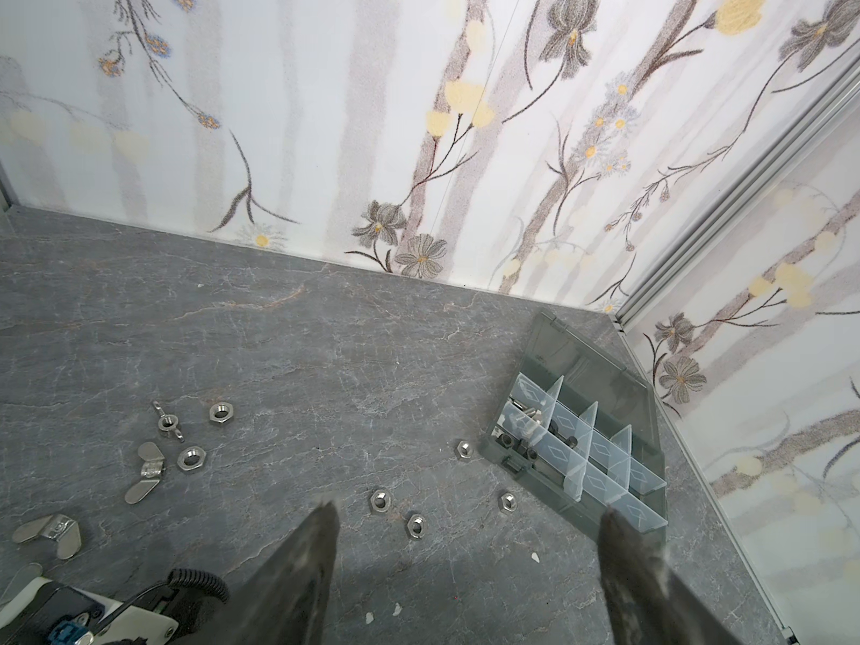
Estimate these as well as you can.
Would a 16 inches advance of the TCP along its approach vector fall short of the silver nut seen at (192, 455)? -> no
lateral offset of the silver nut seen at (192, 455) from the gripper fingers? A rough figure will do. Say it as you would aloud. -> left: twelve inches
